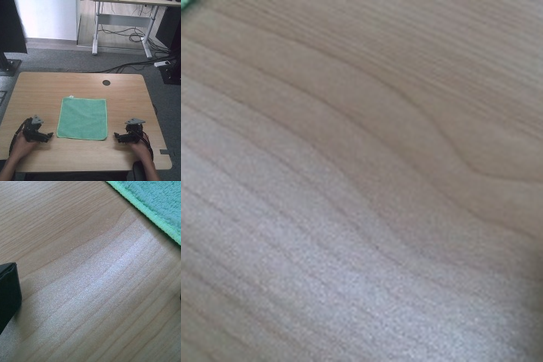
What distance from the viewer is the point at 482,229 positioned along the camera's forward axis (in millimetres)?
107

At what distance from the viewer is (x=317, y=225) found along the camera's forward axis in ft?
0.34

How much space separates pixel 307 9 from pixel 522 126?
65mm

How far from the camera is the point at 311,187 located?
0.351 feet

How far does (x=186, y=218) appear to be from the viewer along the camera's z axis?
10.0 centimetres

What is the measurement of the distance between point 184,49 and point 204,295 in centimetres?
6.6

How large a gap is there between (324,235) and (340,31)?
59 mm

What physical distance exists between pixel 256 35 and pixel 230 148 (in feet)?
0.12

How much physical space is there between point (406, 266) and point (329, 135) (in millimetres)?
36

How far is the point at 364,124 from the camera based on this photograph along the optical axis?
117mm

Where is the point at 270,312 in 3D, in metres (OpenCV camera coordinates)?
(-0.019, 0.026, 0.093)

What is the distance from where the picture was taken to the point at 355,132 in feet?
0.38

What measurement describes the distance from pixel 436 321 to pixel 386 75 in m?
0.06

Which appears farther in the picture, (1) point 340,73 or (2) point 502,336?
(1) point 340,73

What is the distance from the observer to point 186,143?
0.356ft

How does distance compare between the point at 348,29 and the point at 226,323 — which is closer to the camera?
the point at 226,323

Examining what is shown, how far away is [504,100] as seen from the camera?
0.409ft

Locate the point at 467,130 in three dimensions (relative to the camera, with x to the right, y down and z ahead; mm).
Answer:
(25, -12, 119)

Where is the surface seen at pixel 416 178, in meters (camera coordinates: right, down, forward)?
(0.012, 0.000, 0.111)

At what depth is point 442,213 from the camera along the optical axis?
108mm

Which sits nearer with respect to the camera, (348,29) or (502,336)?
(502,336)
